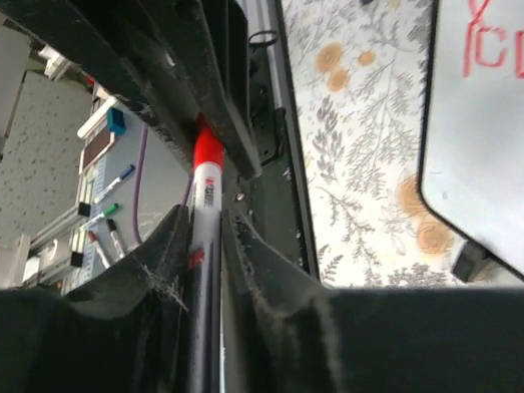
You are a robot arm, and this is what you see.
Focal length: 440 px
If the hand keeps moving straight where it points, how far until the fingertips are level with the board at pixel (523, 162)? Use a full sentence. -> In the gripper's forward direction, the gap from the tips to the board at pixel (523, 162) measures 3.0 inches.
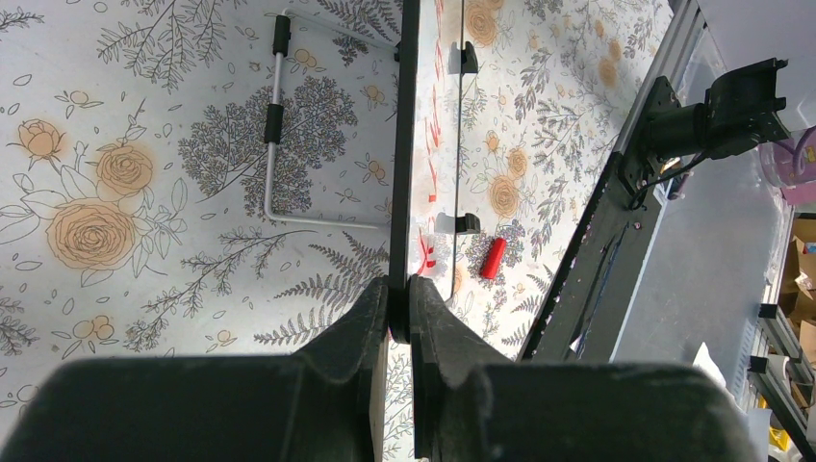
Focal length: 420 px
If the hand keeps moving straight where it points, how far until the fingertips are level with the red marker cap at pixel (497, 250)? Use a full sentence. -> In the gripper's forward direction, the gap from the tips to the red marker cap at pixel (497, 250) measures 6.3 inches.
